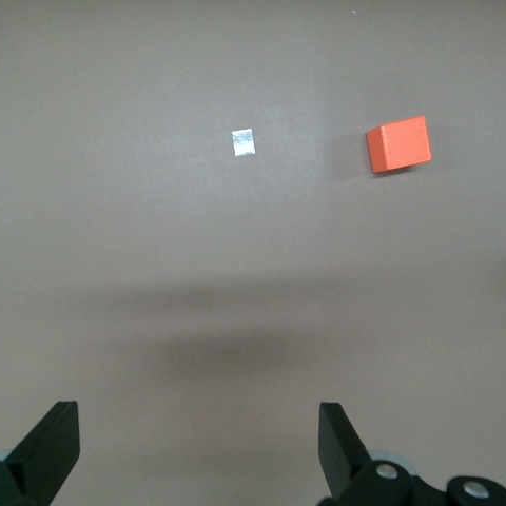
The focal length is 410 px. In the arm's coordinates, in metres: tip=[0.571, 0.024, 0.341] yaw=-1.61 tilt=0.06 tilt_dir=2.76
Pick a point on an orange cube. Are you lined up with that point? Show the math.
Orange cube: at (399, 144)
Where the gripper would land: (223, 266)
Offset right in the picture ~ 0.195 m
Offset up in the picture ~ 0.140 m
Picture right, in the arm's axes = (cos(yaw), sin(yaw)) = (cos(-1.61), sin(-1.61)) = (-0.039, -0.999)
Picture up, in the arm's axes = (-sin(yaw), cos(yaw)) = (0.999, -0.039)
Move = offset right * picture right + offset up * picture up = 0.195 * (-0.039, -0.999) + 0.140 * (0.999, -0.039) = (0.132, -0.200) m
Goal = tip + move = (0.571, 0.024) + (0.132, -0.200) = (0.703, -0.176) m
Length of the move = sqrt(0.132**2 + (-0.200)**2) = 0.240 m
Lined up (within 0.02 m)? 0.240 >= 0.02, so no
